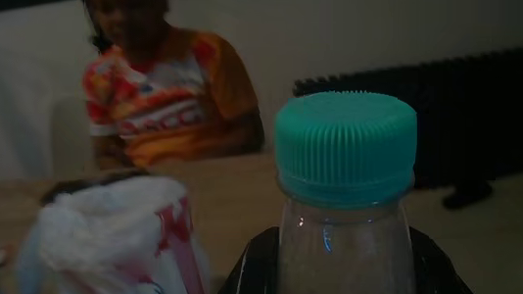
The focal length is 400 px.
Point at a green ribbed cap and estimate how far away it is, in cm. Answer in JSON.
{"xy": [346, 145], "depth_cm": 6.7}
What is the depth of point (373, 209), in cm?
7.4
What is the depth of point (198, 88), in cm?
107.5
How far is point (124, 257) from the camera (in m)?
0.256
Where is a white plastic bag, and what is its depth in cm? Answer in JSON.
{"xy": [118, 243], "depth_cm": 26.0}
